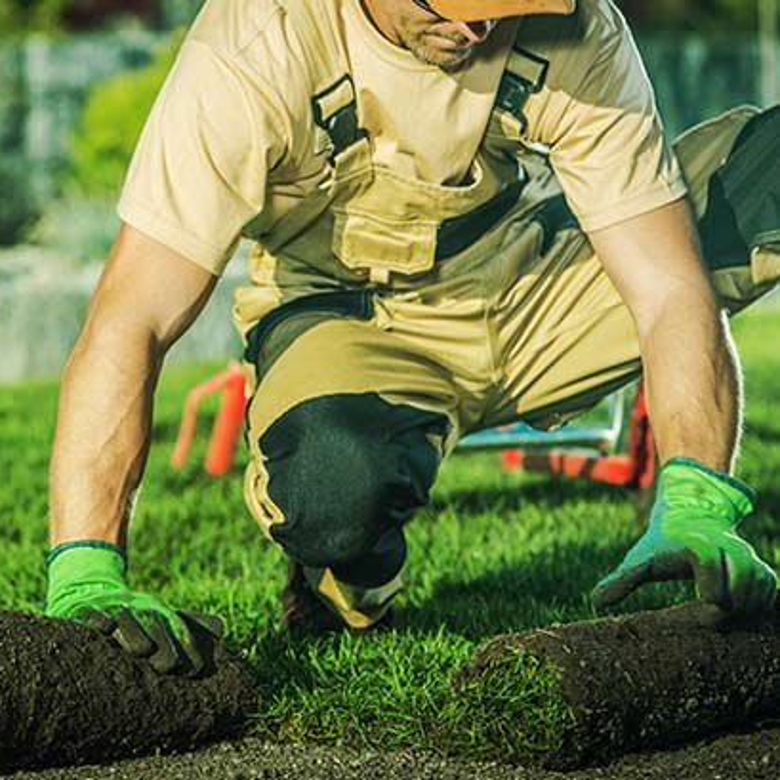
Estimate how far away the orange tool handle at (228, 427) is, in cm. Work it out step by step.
Opposite edges: (238, 365), (217, 477)
Real size ≈ 34.7 cm
Size in pixels = √((238 - 217)² + (477 - 365)²) = 114 px
Focal length ≈ 3010 px
Depth = focal length · real size / size in pixels = 3010 · 34.7 / 114 = 916.2 cm
